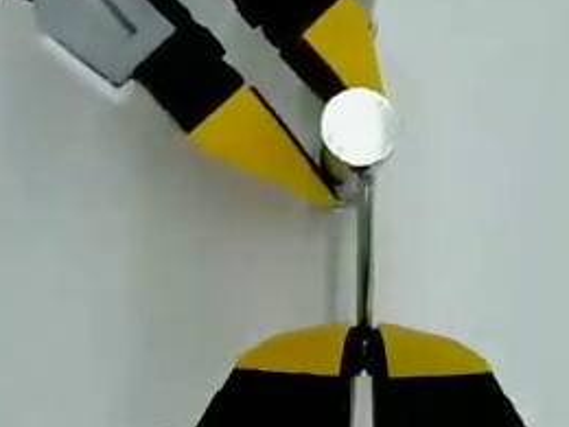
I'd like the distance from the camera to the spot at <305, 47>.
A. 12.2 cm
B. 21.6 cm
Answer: A
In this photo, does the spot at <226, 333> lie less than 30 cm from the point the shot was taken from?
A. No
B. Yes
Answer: B
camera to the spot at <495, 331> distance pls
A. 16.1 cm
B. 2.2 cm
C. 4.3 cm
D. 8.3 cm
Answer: A
